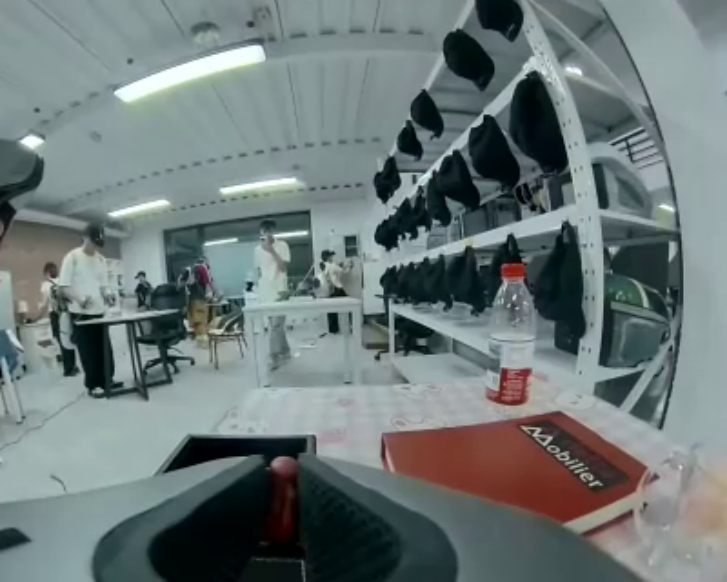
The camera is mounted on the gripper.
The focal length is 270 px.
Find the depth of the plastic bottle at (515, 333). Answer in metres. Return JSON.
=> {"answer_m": 0.38}
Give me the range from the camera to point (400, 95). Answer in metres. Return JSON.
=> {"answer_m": 2.89}
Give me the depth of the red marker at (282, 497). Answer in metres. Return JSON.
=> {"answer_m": 0.09}
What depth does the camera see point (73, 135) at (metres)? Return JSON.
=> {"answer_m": 1.79}
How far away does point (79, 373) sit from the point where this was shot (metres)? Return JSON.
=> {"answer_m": 2.15}
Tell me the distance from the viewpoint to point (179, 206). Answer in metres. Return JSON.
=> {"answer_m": 4.01}
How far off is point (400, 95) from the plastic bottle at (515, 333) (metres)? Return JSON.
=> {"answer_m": 3.38}
